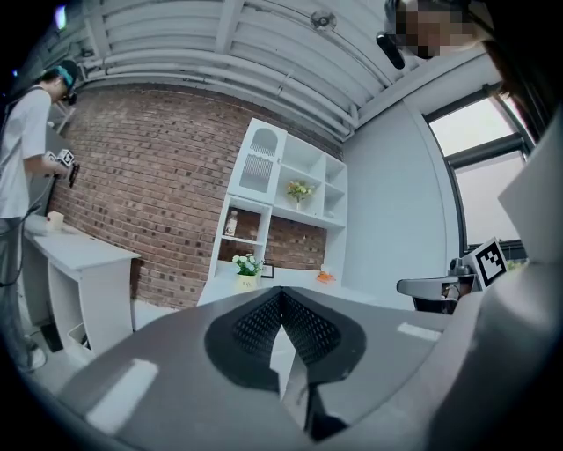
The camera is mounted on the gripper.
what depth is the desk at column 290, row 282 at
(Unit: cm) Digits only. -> 94.4
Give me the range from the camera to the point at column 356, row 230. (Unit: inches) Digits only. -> 54.0
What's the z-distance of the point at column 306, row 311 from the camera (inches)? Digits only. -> 2.8
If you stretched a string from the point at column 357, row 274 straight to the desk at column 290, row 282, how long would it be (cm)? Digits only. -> 78.8
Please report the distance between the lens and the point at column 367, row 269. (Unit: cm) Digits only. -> 115.3
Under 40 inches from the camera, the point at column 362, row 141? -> No
